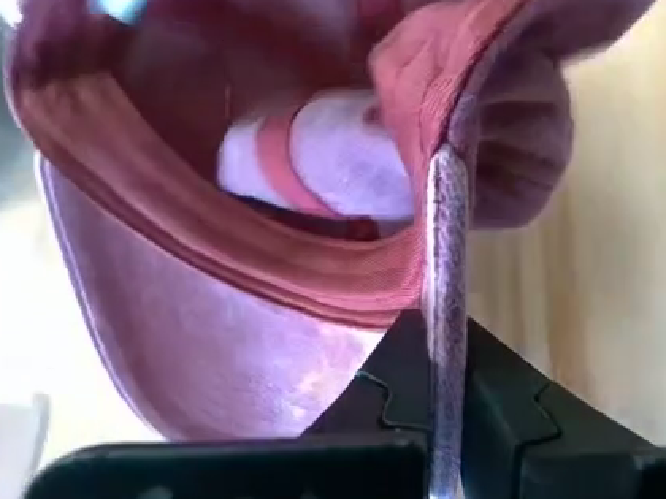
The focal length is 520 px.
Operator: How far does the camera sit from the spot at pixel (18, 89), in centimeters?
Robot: 15.9 centimeters
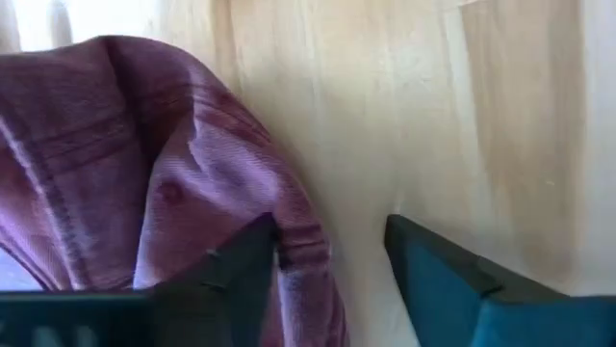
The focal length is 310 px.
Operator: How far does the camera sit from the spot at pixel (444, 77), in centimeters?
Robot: 8.7 centimeters
